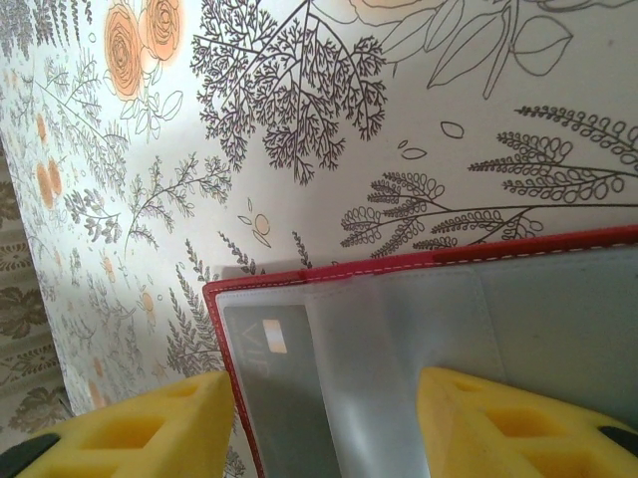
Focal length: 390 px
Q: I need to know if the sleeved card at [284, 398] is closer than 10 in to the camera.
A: yes
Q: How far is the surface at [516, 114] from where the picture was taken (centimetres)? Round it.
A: 7 cm
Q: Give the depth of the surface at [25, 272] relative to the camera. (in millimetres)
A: 501 mm
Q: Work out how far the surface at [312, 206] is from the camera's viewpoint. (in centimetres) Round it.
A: 11 cm
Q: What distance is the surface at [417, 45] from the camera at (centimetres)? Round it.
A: 8 cm
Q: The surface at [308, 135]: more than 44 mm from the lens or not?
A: yes
